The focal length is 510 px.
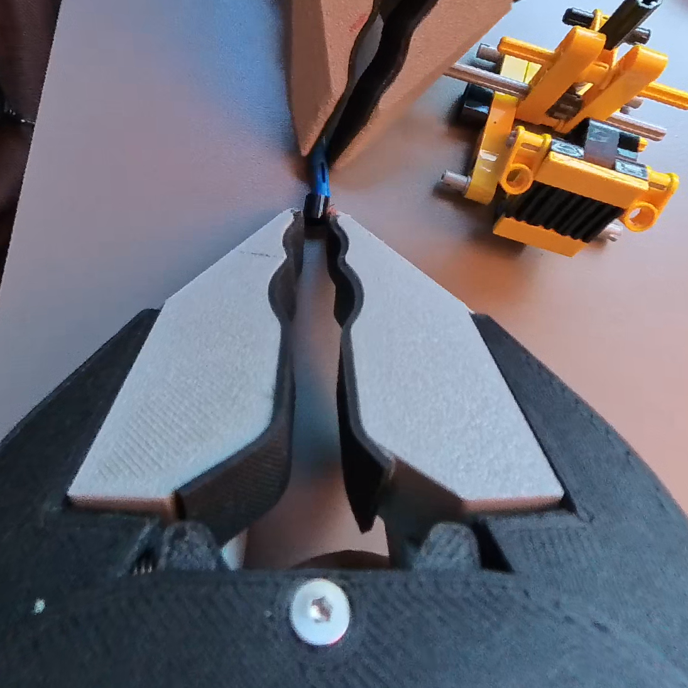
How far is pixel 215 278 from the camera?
10.2 cm

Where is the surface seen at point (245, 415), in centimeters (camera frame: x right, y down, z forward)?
(-1.5, 1.0, 7.7)

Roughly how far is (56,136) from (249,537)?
13.1 cm

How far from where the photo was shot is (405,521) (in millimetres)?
76

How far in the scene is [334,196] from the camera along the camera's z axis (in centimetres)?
15.2

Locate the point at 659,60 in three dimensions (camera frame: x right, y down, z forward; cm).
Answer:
(8.0, -7.3, 12.4)

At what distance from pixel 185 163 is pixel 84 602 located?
0.127 m

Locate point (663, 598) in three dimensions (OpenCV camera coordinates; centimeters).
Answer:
(3.4, 2.6, 6.2)

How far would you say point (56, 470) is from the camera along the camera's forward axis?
0.225ft

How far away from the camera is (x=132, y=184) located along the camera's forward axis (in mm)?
146

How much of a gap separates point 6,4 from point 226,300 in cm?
21.3

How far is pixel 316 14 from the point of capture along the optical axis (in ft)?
0.364

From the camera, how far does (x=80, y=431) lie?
0.240 feet

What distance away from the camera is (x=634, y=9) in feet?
0.381

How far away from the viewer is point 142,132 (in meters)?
0.147
